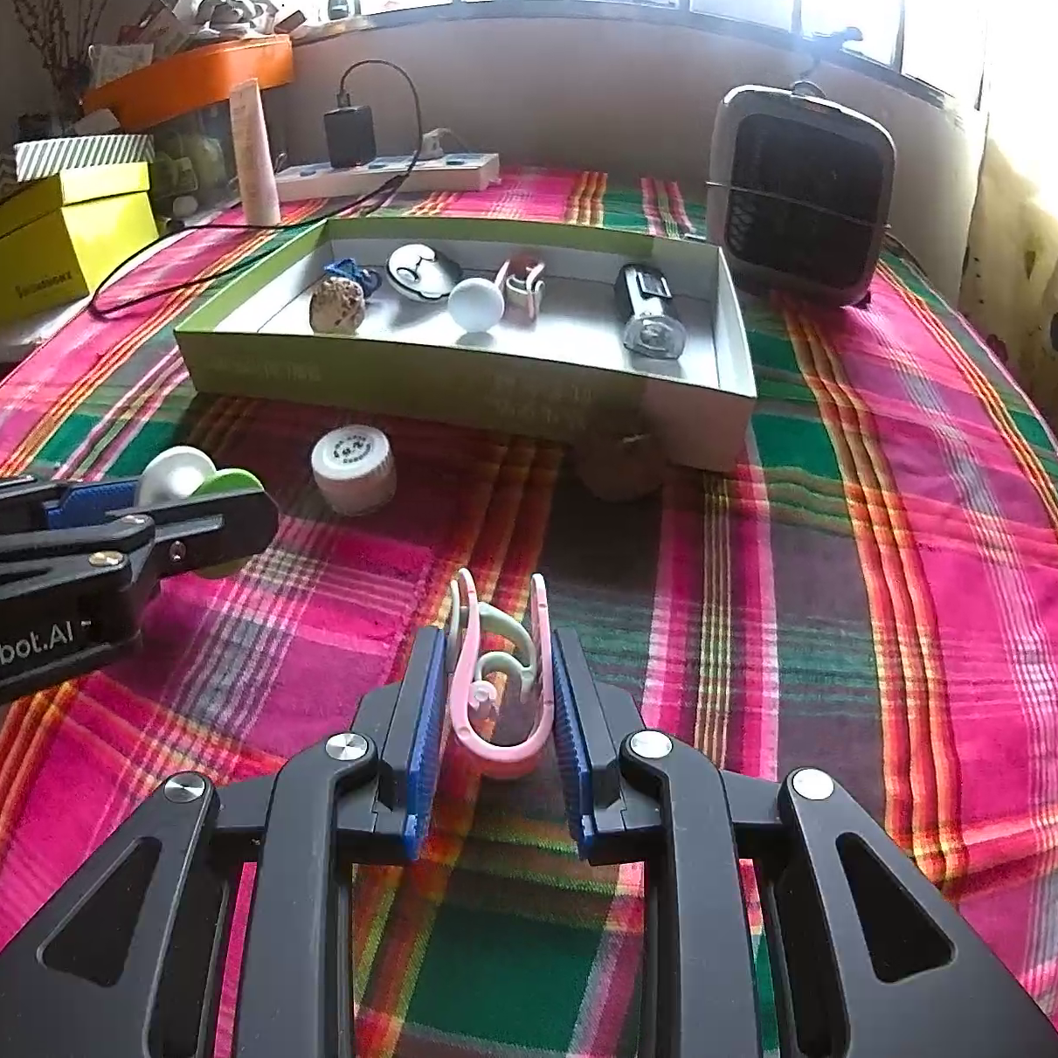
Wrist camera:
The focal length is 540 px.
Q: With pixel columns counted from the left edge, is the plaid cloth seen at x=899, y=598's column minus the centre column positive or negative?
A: Positive
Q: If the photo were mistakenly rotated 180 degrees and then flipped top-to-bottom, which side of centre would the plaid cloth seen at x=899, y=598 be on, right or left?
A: Left
